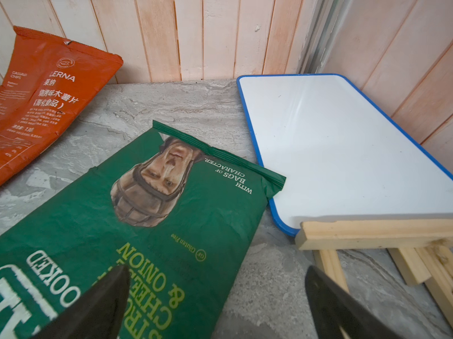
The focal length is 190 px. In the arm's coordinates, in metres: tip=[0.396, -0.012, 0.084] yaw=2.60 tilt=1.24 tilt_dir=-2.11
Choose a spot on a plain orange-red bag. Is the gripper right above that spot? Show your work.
Plain orange-red bag: at (9, 125)
Where the gripper would land: (217, 304)
Error right in the picture: about -0.295 m
Error up in the picture: about 0.195 m
Picture right, in the arm's axes = (cos(yaw), sin(yaw)) = (cos(2.60), sin(2.60)) = (-0.857, 0.516)
Picture up, in the arm's axes = (-sin(yaw), cos(yaw)) = (-0.516, -0.857)
Move = error right * picture right + error up * picture up = -0.295 * (-0.857, 0.516) + 0.195 * (-0.516, -0.857) = (0.152, -0.319) m
Goal = tip + move = (0.396, -0.012) + (0.152, -0.319) = (0.548, -0.331) m
Length of the move = sqrt(0.152^2 + (-0.319)^2) = 0.353 m
Lined up (within 0.02 m)? 0.353 >= 0.02, so no
